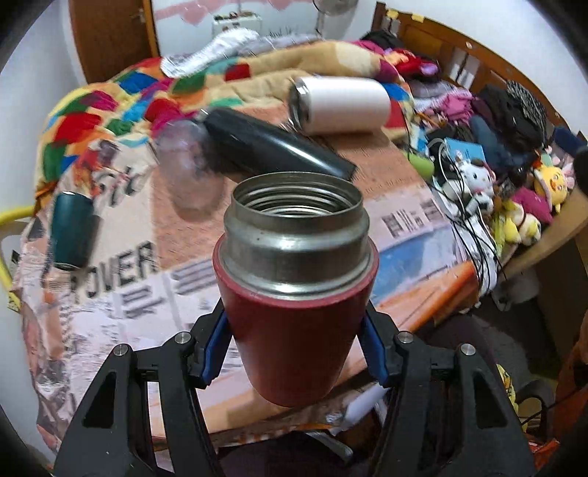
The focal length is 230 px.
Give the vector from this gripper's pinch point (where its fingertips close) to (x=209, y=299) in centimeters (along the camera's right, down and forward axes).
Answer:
(-8.1, 2.5, 6.8)

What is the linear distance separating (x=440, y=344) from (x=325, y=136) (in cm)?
37.0

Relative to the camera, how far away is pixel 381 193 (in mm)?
269

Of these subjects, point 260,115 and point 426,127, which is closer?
point 260,115

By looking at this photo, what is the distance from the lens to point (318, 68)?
0.52m

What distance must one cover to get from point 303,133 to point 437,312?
28.7cm

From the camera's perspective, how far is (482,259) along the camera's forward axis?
0.39 metres

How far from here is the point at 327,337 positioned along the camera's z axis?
0.07 meters

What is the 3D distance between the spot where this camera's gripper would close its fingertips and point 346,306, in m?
0.07

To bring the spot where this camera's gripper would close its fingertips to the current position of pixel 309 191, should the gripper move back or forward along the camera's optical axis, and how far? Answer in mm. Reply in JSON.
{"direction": "back", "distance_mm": 40}

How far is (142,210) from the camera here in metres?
0.23

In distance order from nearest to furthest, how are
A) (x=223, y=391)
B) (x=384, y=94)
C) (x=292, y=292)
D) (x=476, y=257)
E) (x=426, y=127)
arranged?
(x=292, y=292)
(x=223, y=391)
(x=384, y=94)
(x=476, y=257)
(x=426, y=127)

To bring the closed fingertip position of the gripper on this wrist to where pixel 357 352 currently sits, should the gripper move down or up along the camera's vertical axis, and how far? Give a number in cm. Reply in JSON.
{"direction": "down", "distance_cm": 7.5}

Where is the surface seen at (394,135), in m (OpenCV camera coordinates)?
(0.269, -0.274, 0.528)

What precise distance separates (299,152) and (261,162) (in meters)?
0.04

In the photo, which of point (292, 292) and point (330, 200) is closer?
point (292, 292)

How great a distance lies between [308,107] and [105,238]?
31.0 centimetres

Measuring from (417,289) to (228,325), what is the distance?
0.21 m

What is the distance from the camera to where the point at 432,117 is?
770 millimetres

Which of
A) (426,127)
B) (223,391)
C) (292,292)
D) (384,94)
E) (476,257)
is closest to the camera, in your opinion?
(292,292)

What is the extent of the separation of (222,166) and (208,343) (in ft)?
0.77

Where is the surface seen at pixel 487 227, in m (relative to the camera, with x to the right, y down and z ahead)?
(0.545, -0.024, 0.468)

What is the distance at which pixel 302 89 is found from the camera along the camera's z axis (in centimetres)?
24.0

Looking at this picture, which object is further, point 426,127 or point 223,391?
point 426,127

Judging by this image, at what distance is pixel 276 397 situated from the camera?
0.323ft

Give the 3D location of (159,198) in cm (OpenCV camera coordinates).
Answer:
(-17.0, -4.8, 24.4)

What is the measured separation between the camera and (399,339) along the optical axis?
7.2cm
